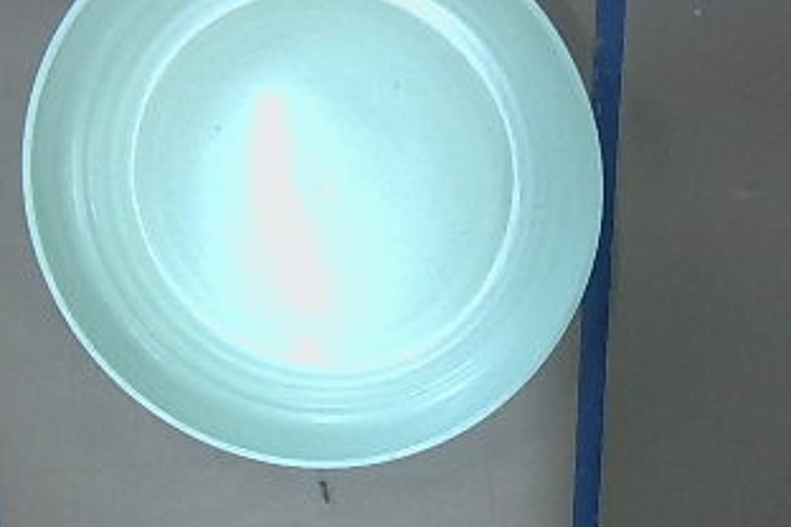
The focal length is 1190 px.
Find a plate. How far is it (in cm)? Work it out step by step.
Location: (315, 150)
Endpoints: (24, 178), (599, 178)
Size in pixels = 599 - 24 = 575 px
Physical size ≈ 19.5 cm
Distance = focal length × physical size / size in pixels = 1190 × 19.5 / 575 = 40.4 cm
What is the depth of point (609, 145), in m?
0.413
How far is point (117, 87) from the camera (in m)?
0.406
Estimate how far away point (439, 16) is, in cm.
39.6
